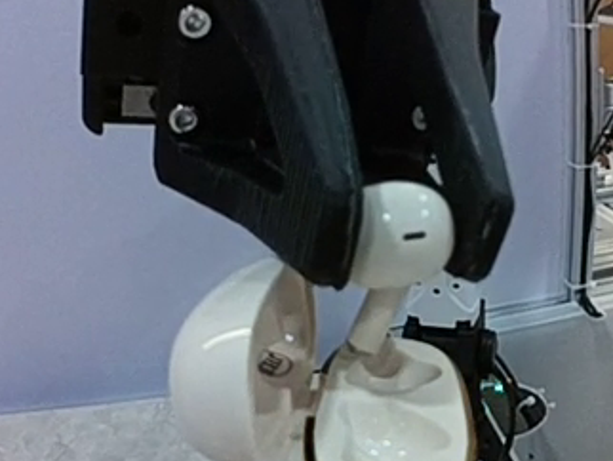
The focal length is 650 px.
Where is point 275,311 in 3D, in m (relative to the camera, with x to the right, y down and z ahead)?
(-0.004, 0.011, 0.092)

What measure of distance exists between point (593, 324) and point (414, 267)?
80.4 cm

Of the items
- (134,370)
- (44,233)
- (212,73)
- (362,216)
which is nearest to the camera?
(362,216)

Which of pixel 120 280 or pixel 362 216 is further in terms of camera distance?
pixel 120 280

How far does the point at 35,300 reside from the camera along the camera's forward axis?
2.599 feet

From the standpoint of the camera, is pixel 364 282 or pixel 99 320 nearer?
pixel 364 282

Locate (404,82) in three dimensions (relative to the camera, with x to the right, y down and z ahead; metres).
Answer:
(0.020, -0.030, 0.129)

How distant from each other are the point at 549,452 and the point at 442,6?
0.587 meters

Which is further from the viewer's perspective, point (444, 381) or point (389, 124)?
point (389, 124)

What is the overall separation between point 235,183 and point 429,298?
507 millimetres

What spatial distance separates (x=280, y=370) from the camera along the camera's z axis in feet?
0.292

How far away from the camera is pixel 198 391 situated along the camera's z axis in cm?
8.4

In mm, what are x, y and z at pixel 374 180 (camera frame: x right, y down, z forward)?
(14, -10, 132)

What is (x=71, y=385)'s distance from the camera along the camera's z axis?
83.7 centimetres

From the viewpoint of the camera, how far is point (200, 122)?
5.14 inches

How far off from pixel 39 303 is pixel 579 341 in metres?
0.693

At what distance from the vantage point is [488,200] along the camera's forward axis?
0.086m

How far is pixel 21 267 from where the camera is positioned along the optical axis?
776 millimetres

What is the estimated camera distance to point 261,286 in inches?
3.64

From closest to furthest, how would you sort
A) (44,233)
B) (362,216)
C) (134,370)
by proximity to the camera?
(362,216)
(44,233)
(134,370)

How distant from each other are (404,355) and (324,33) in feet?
0.162

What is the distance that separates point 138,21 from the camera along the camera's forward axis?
0.139 m

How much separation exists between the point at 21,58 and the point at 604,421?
0.765m
